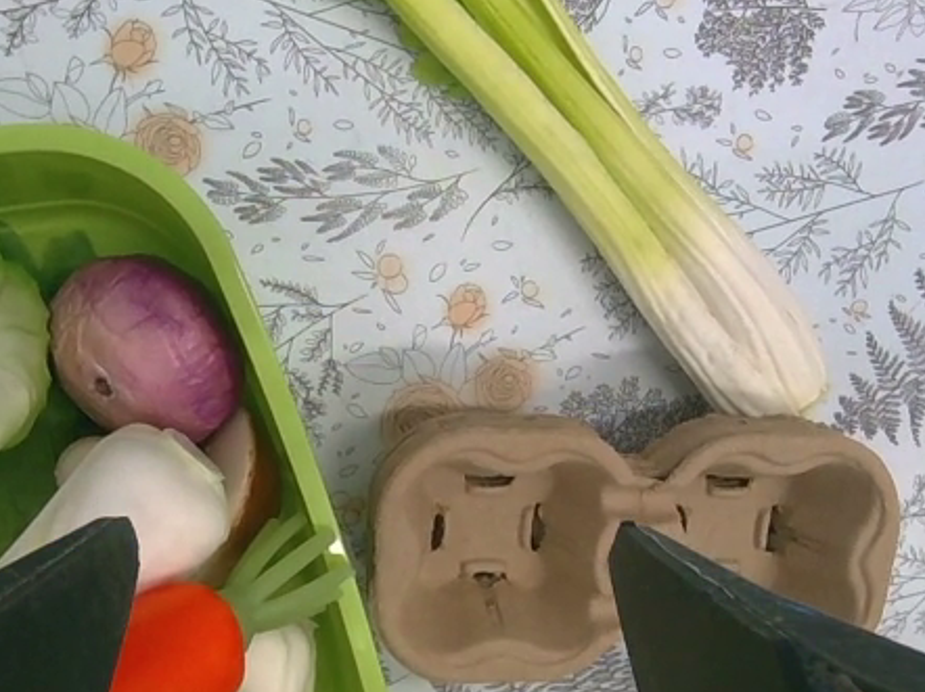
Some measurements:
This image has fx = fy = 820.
the brown pulp cup carrier near (566, 540) separation from fingertips (mm) ... 210
